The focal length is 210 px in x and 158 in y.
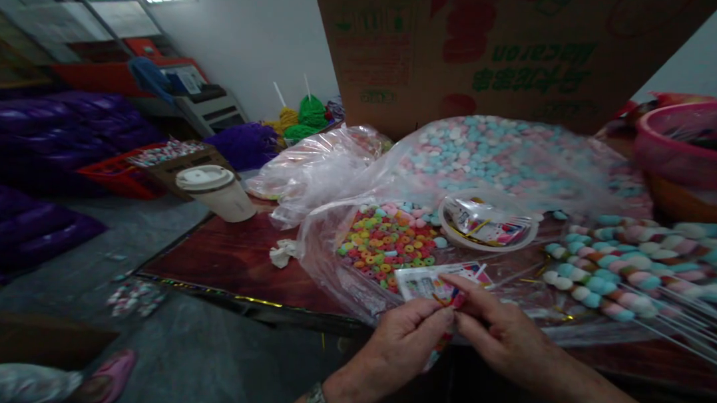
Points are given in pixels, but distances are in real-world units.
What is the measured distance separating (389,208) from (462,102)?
436 millimetres

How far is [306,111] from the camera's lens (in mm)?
1865

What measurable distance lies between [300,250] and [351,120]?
1.914 feet

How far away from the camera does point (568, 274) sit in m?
0.284

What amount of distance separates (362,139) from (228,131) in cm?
205.1

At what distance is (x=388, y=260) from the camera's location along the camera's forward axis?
36.2 centimetres

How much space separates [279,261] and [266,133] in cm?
209.9

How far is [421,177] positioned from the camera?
0.479 m

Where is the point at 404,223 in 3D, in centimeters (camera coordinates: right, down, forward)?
(9.4, 5.8, 41.9)

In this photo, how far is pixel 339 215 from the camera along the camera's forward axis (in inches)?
16.25

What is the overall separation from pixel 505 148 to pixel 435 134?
0.547 ft

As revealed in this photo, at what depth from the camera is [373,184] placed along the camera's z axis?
42.5 cm

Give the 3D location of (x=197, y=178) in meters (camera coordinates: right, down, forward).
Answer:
(-0.284, -0.054, 0.419)

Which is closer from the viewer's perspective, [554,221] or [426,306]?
[426,306]

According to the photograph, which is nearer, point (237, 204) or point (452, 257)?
point (452, 257)

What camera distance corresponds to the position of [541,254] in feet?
1.142

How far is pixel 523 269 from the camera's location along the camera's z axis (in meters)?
0.330

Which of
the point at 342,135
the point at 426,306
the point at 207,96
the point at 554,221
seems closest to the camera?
the point at 426,306

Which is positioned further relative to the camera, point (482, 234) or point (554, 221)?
point (554, 221)

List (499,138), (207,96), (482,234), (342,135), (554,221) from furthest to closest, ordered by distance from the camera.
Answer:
(207,96)
(342,135)
(499,138)
(554,221)
(482,234)

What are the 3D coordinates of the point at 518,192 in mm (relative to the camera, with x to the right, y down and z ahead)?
(365, -27, 451)

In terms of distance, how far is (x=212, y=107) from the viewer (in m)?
2.118

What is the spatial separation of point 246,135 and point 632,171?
2.336 metres
